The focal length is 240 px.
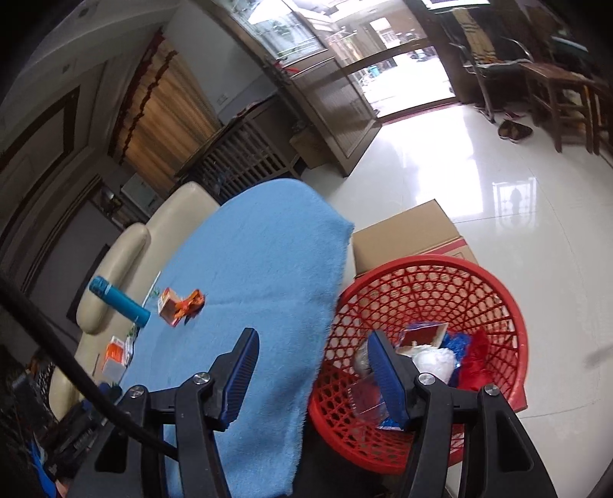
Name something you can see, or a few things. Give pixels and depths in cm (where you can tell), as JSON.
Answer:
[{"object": "carton", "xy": [169, 303], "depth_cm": 42.1}, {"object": "white wad", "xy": [433, 362], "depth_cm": 21.0}, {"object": "cardboard box", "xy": [406, 238], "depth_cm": 45.2}, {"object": "clear plastic box", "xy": [366, 400]}, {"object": "red basket", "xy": [506, 307], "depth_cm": 17.0}]

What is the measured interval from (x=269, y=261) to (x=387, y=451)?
30.3 cm

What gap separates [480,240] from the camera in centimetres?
78.3

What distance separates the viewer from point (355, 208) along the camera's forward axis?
4.624 feet

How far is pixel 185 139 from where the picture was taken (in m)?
2.708

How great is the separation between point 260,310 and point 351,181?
1567mm

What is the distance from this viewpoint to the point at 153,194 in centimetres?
386.6

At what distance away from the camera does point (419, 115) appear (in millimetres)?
1747

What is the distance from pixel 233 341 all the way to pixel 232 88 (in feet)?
9.470

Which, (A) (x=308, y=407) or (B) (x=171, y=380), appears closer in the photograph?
(A) (x=308, y=407)

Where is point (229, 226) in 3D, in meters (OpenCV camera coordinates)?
(-0.216, -0.115, 0.595)

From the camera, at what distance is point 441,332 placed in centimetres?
24.4

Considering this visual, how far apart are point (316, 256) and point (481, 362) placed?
0.242 m

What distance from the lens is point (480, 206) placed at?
86.6 cm

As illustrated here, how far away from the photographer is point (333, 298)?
271 mm

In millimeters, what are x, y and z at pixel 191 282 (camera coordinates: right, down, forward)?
(-294, 29, 530)

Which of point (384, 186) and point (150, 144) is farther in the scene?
point (150, 144)

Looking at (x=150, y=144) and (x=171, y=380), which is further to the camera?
(x=150, y=144)
